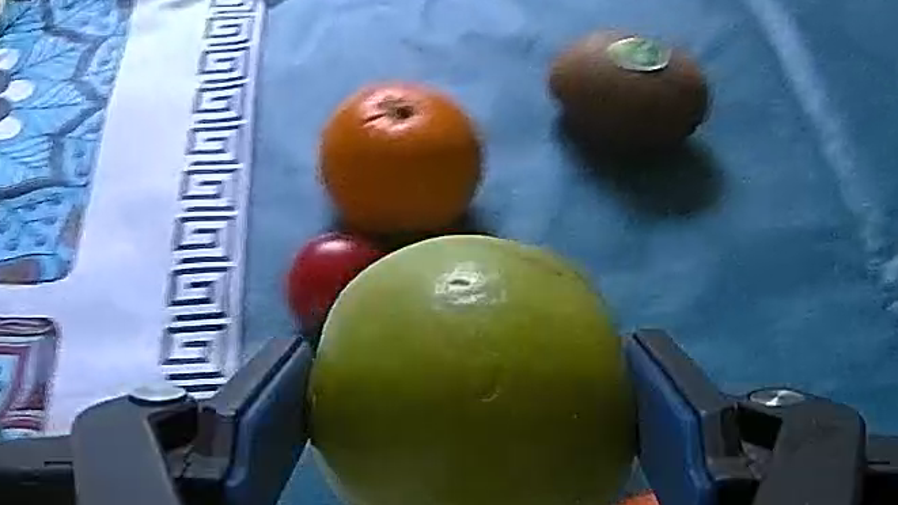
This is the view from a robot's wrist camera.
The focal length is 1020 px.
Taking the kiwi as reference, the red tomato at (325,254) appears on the left side in the photo.
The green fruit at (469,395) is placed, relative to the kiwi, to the left in this shot.
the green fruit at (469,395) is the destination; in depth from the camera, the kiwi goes closer
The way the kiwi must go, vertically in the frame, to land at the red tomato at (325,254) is down.
